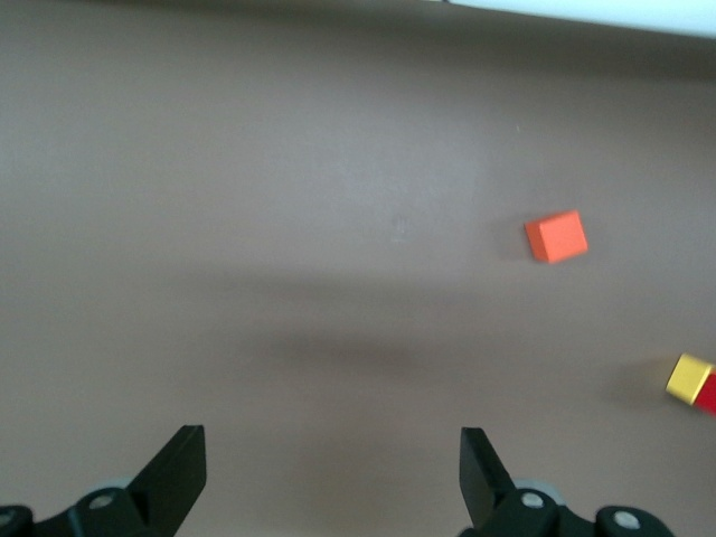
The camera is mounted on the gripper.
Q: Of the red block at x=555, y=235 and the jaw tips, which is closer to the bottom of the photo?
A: The jaw tips.
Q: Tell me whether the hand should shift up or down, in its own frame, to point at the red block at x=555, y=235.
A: Up.
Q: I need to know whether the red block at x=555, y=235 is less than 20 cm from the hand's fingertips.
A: No.
